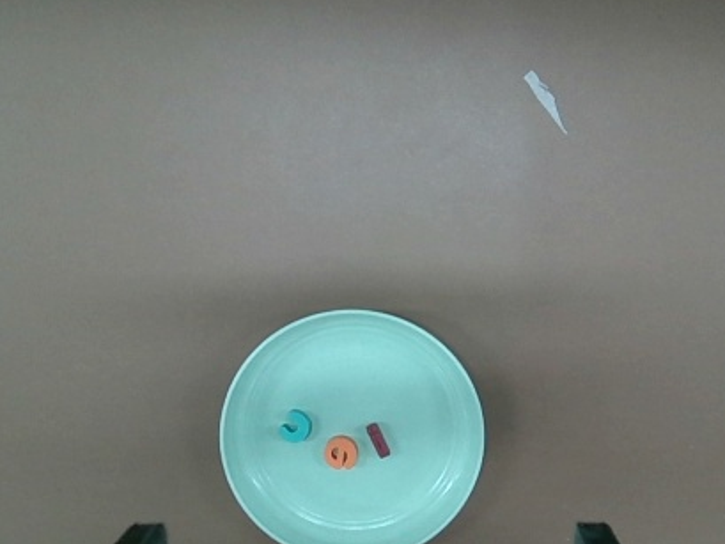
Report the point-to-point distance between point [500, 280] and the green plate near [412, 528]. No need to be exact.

approx. 203 mm

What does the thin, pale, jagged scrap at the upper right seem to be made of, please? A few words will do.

Torn paper or tape

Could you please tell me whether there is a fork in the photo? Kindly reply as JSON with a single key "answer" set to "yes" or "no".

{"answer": "no"}

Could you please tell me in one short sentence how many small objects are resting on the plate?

There are three small objects on the plate.

